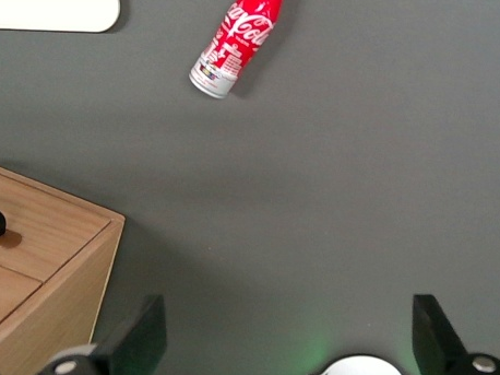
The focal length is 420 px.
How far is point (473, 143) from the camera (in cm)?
56.1
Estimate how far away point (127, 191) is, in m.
0.615
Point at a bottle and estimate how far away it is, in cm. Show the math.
Location: (251, 18)
Edges: (228, 10), (268, 35)
Size in the image = √((268 − 228)² + (35 − 10)²) = 47 px
True size ≈ 5.2 cm
Depth = focal length × true size / size in the image = 420 × 5.2 / 47 = 46.5 cm
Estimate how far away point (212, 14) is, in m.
0.520
